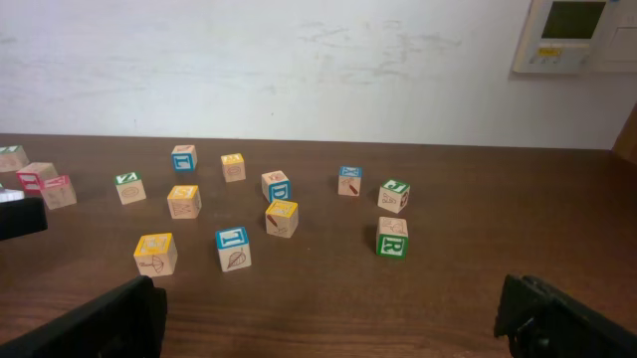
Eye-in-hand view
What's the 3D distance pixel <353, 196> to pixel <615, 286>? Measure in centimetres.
29.8 cm.
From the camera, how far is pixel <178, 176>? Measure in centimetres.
50.3 cm.
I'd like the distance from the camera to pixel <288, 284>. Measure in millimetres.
319 mm.
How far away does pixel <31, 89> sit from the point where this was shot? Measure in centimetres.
59.1 cm.
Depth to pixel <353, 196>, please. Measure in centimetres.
46.5 cm.
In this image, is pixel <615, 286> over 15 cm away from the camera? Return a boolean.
True
